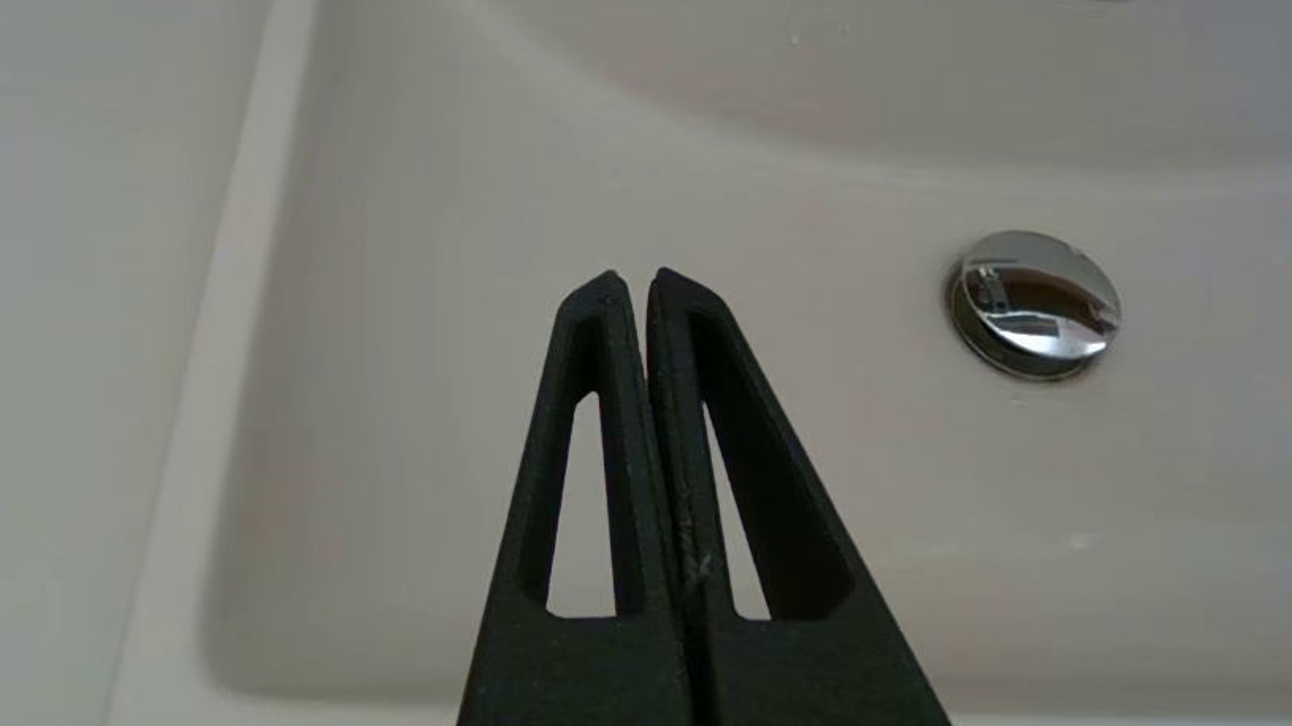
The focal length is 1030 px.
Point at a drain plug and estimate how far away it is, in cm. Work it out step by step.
Pixel: (1035, 303)
Edges: (967, 249), (1095, 364)
Size in the image = √((1095 − 967)² + (364 − 249)²) = 172 px
Real size ≈ 6.4 cm
Distance = focal length × real size / size in the image = 1030 × 6.4 / 172 = 38.3 cm
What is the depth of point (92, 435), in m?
0.332
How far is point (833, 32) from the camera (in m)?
0.425
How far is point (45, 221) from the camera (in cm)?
38.0
